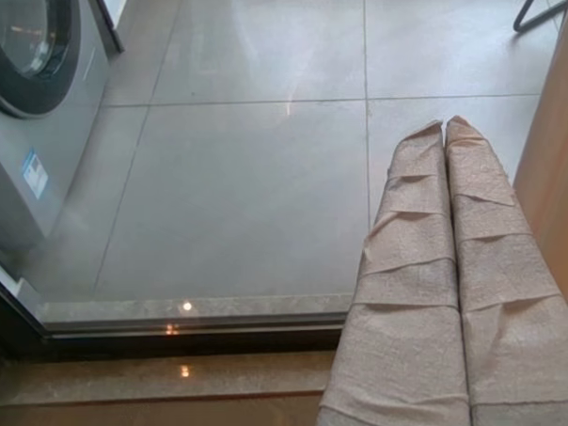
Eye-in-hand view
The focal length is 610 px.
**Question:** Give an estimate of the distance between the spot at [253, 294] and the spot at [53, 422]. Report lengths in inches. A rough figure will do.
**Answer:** 16 in

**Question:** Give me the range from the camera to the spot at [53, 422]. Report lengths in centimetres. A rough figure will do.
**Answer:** 120 cm

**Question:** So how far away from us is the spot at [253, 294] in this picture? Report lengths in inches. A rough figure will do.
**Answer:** 51 in

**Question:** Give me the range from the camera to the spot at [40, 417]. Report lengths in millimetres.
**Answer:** 1213 mm

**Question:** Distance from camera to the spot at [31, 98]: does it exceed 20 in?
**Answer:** yes

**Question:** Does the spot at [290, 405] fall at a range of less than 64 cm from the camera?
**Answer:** no

